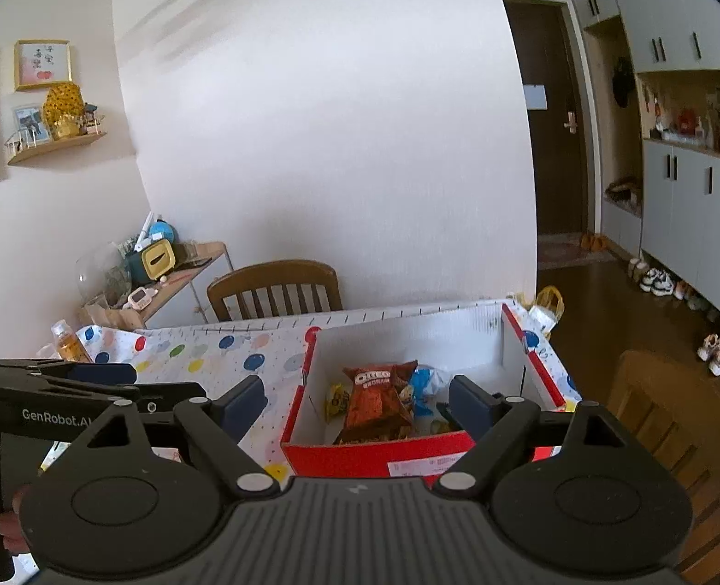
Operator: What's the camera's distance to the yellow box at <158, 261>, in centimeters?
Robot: Estimated at 113.7 centimeters.
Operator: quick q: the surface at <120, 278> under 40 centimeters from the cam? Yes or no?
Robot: no
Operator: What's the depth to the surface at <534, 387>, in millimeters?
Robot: Around 322 millimeters.
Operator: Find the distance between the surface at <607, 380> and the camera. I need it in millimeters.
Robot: It's roughly 1206 millimeters from the lens.
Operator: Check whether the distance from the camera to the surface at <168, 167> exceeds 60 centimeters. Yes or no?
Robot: yes
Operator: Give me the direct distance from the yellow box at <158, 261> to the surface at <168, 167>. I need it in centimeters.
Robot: Close to 42.3 centimeters.
